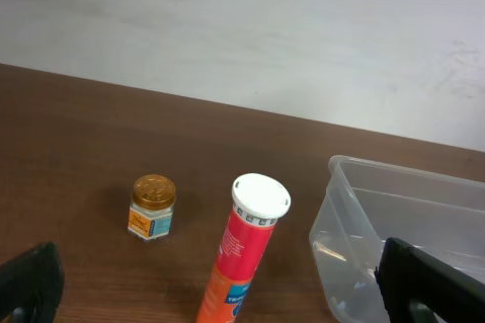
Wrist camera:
What's the grasp width for the white cap at (259, 194), in inches?
1.3 in
the small gold-lidded jar at (154, 187), width
Give it in inches.
1.5 in
Quick question, how long is the small gold-lidded jar at (154, 187), in inches?
2.4 in
If you measured from the camera, would the small gold-lidded jar at (154, 187) or the white cap at (259, 194) be closer?
The white cap
